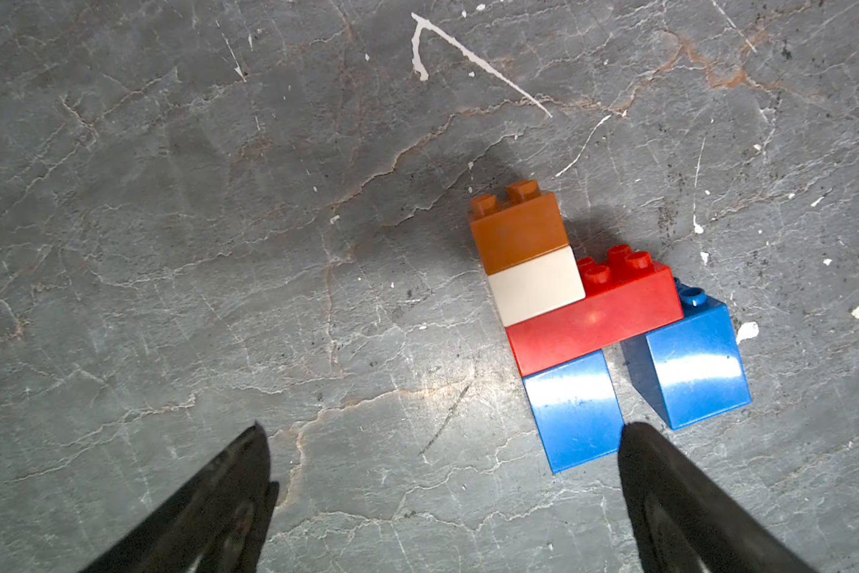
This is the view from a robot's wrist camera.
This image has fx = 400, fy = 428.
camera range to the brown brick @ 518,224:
14 centimeters
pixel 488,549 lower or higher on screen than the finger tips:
lower
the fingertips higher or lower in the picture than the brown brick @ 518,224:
lower
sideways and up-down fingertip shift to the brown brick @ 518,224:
right: 2 centimeters, up: 3 centimeters
